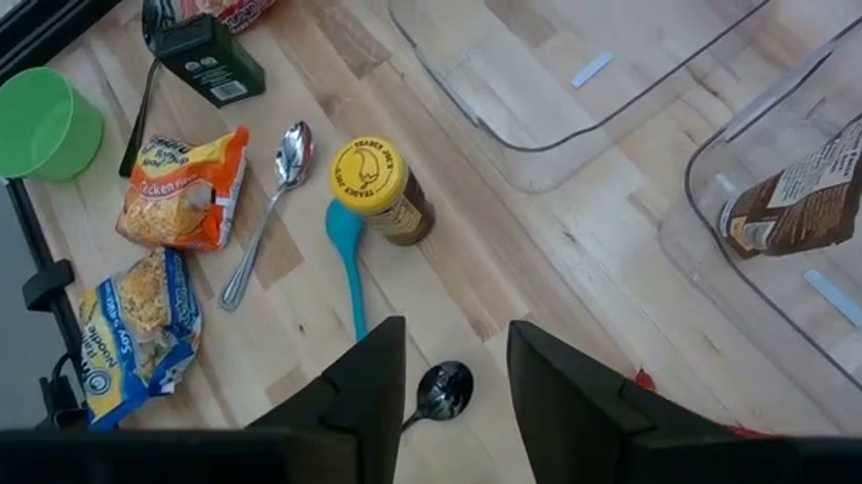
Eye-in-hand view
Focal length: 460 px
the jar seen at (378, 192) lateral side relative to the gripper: left
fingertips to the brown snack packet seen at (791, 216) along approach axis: 15.6 centimeters
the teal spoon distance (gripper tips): 30.3 centimeters
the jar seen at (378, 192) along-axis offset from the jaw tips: 18.8 centimeters
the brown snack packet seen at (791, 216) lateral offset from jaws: 20.1 centimeters to the right
